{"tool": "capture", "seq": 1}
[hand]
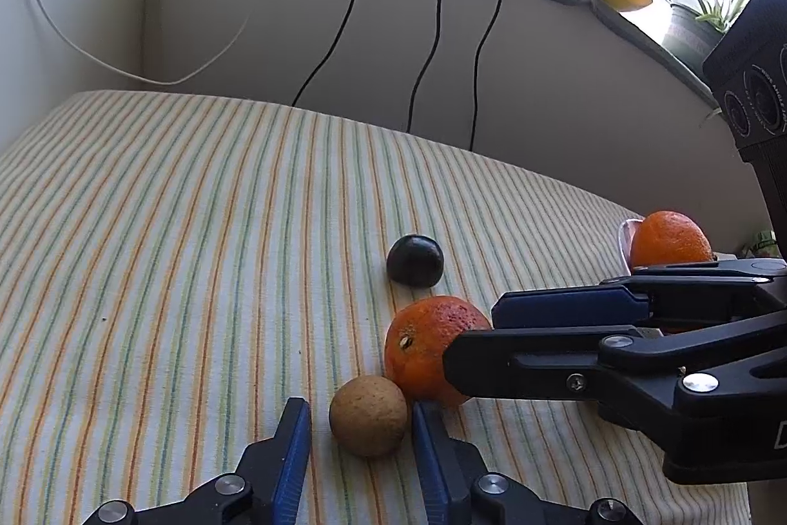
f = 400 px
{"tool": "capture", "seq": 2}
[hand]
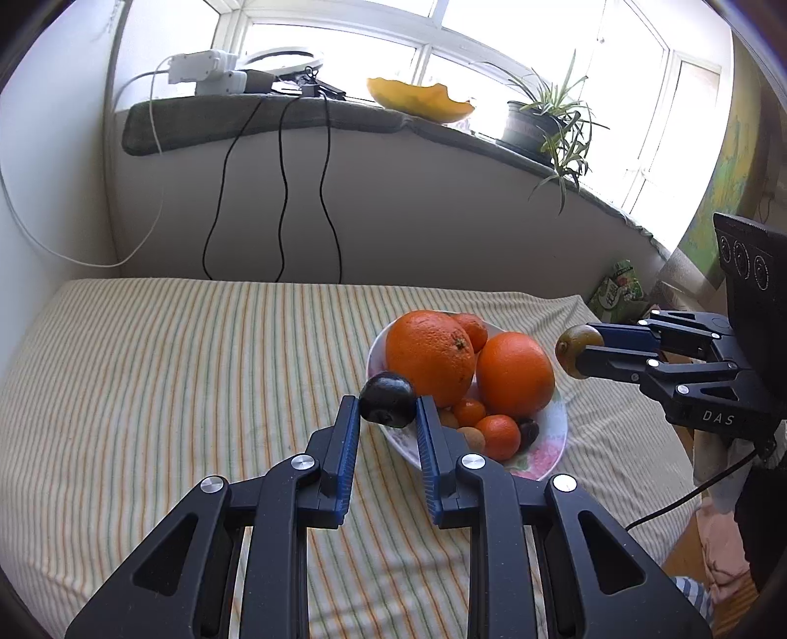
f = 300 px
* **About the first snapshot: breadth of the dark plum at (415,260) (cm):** 2.5
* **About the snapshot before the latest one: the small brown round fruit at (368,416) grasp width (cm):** 2.3
